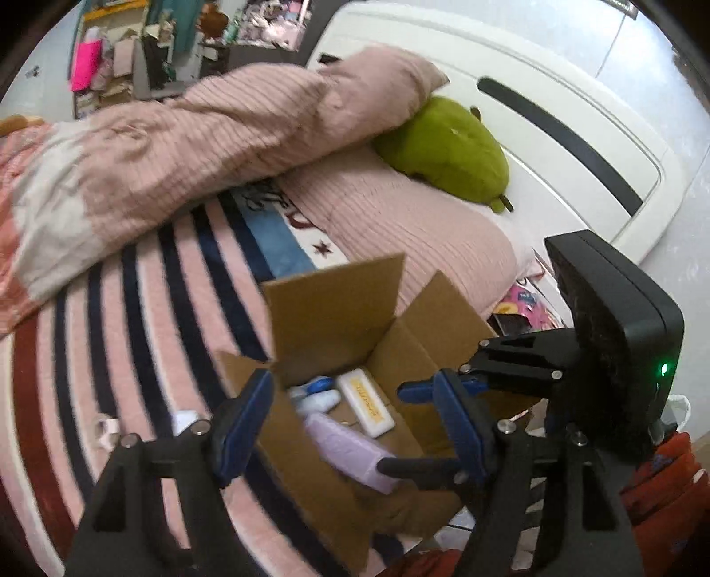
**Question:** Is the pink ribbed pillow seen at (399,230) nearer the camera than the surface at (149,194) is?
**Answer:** no

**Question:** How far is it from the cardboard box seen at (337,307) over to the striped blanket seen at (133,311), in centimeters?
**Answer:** ~28.7 cm

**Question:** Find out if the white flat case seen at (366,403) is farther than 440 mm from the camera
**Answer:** no

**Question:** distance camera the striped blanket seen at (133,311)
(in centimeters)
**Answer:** Close to 27.7 cm.

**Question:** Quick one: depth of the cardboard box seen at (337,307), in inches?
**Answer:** Somewhere near 8.6 in.

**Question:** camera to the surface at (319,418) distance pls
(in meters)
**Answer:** Looks like 0.247 m.

